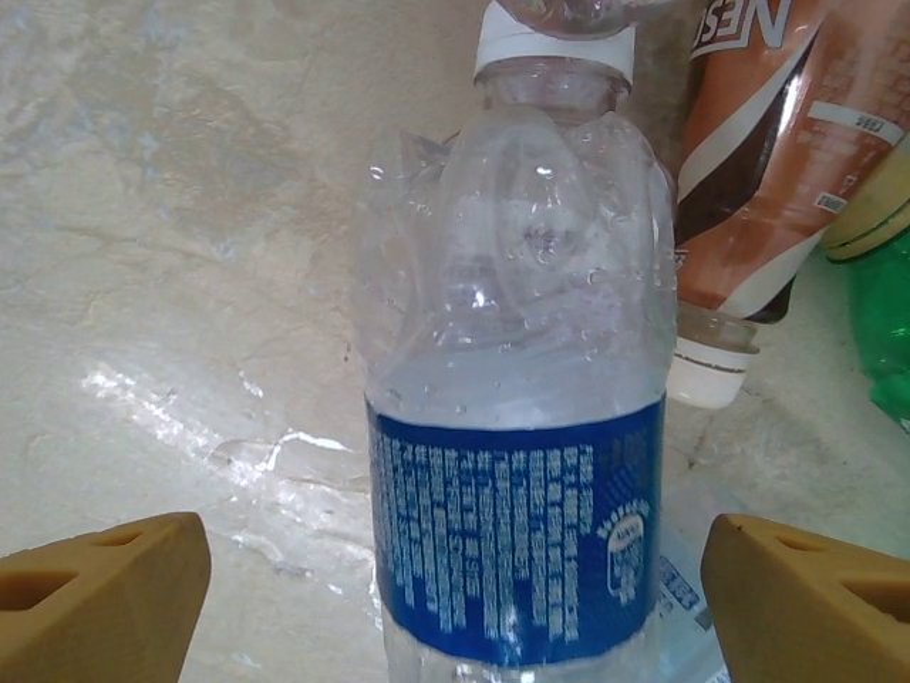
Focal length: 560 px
Distance from the jaw tips to the brown bottle at 754,171 along the approach axis?
7.0 centimetres
Is the brown bottle at 754,171 to your left, gripper-wise? True or false?
false
In the wrist-mounted camera's picture, how far above or below the tool's aim does the brown bottle at 754,171 appear?
up: 4.8 centimetres
